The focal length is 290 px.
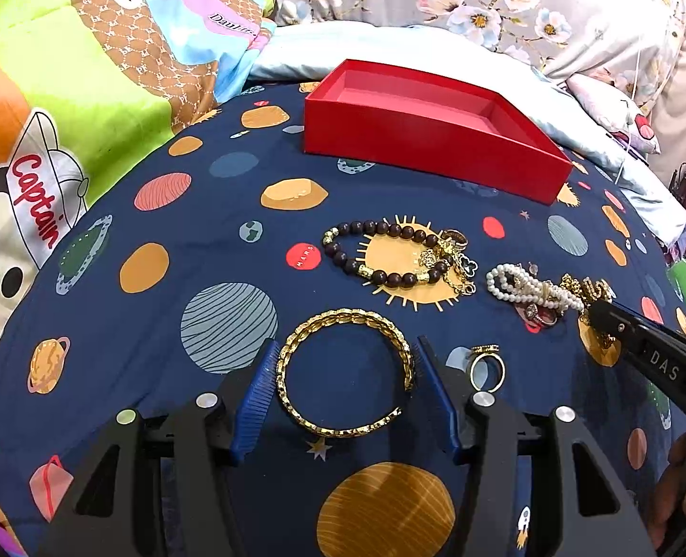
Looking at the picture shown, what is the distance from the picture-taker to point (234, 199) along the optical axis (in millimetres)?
187

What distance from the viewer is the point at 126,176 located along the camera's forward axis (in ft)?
0.668

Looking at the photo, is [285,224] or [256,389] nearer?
[256,389]

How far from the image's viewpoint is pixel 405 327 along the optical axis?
0.140 m

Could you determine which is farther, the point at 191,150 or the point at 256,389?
the point at 191,150

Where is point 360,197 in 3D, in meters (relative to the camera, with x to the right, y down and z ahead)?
(0.012, -0.056, 0.198)

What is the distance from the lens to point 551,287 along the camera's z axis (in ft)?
0.473

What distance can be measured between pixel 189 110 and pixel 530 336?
1.322 ft

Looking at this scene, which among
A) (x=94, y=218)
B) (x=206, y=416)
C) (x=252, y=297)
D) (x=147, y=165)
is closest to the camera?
(x=206, y=416)

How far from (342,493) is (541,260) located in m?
0.195

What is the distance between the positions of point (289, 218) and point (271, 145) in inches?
4.10

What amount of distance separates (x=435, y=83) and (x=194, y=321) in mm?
431

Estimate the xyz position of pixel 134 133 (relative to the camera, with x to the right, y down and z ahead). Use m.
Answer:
(-0.203, -0.137, 0.204)

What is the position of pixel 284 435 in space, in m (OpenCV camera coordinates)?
(-0.023, 0.063, 0.103)

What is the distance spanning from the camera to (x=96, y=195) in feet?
0.599

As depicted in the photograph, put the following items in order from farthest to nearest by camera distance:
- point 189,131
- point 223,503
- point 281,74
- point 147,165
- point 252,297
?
1. point 281,74
2. point 189,131
3. point 147,165
4. point 252,297
5. point 223,503

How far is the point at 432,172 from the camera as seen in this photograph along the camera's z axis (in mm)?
227

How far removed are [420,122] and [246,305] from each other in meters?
0.176

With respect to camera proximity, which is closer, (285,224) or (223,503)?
(223,503)

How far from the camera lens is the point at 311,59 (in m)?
0.370

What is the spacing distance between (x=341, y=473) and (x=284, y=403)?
1.44 inches

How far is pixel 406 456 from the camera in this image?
0.101m

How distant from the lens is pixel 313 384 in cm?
11.8
